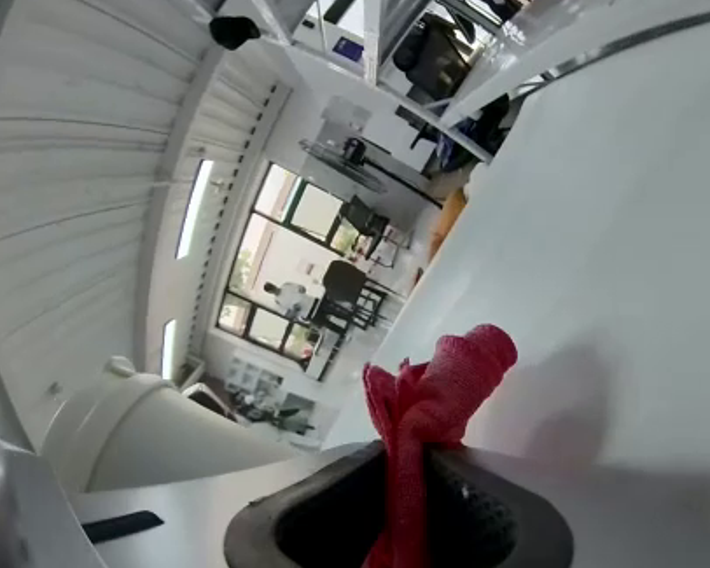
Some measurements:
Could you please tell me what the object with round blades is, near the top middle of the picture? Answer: A fan
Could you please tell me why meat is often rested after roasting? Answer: Resting helps the meat keep more of its juices when it is cut.
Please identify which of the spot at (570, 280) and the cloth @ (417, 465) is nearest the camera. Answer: the cloth @ (417, 465)
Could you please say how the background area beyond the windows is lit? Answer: Brightly, by daylight
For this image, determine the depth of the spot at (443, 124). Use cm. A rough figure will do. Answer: 105 centimeters
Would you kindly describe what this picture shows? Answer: A tilted wide-angle view from a gripper holding a red cloth by a pale surface, with a bright room of chairs, a fan, windows and a person in the background.
